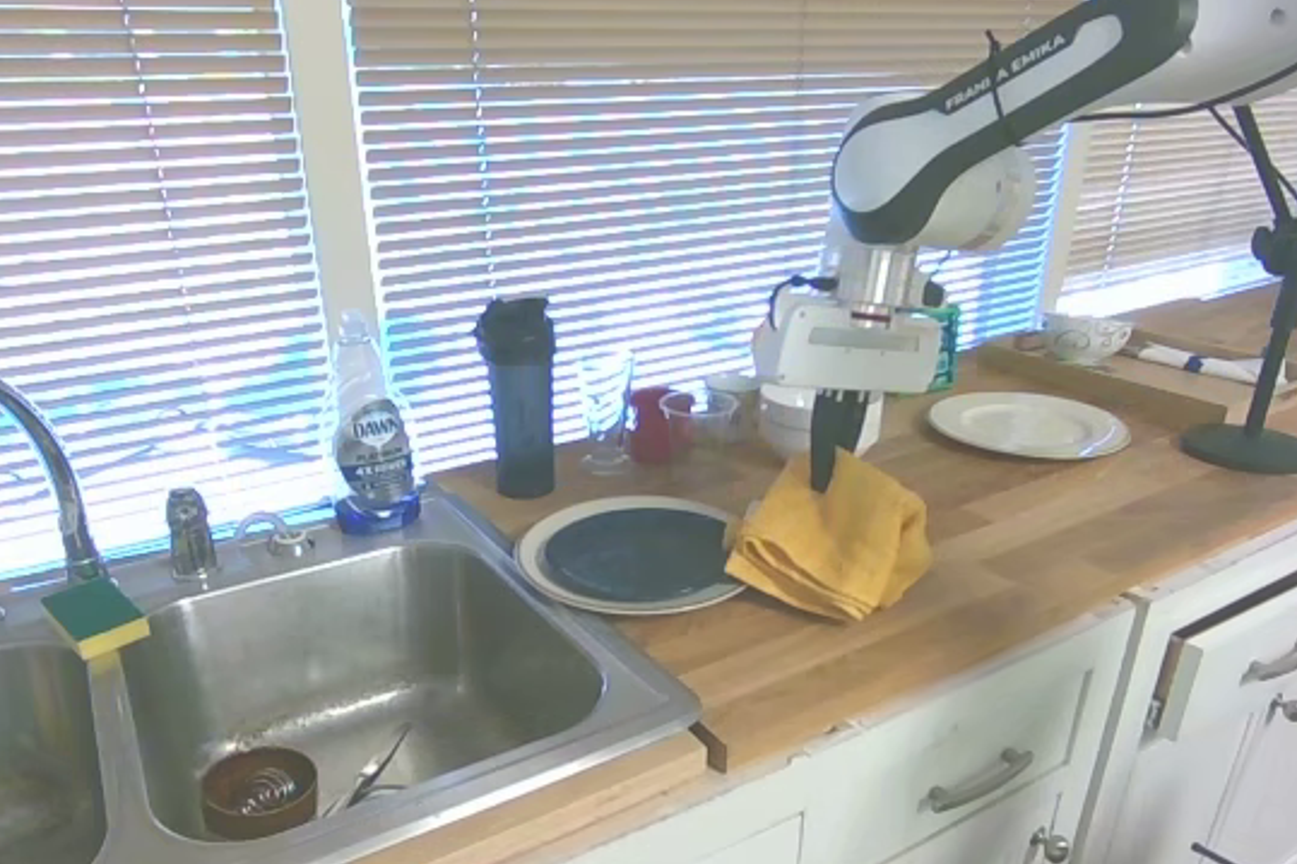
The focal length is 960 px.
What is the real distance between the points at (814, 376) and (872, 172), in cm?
19.8
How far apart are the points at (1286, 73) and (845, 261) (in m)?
0.33
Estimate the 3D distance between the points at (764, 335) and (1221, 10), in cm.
38.2
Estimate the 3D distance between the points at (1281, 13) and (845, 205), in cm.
27.5
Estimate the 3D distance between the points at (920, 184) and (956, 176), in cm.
2.5
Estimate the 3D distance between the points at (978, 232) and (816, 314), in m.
0.14
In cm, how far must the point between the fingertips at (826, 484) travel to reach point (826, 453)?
3.7
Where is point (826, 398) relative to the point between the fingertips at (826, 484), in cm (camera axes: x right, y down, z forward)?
-1.1, -7.9, -4.0
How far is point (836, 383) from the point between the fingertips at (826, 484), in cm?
10.5
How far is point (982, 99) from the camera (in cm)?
65.7
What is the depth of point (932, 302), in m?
0.88
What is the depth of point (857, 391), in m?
0.90
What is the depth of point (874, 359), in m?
0.89
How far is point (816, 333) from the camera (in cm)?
85.2
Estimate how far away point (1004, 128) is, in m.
0.65
